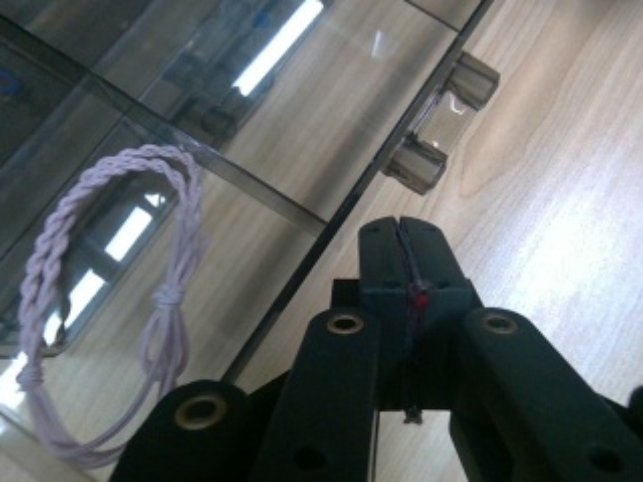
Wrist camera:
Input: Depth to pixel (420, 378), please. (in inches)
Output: 3.2 inches.
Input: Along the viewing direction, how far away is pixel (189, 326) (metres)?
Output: 0.172 metres.
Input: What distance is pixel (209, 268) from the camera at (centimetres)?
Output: 17.7 centimetres.
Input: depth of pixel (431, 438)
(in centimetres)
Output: 15.6 centimetres.
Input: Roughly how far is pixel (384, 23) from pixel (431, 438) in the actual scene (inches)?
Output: 7.1 inches.
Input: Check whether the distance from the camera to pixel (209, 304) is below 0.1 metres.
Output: No.
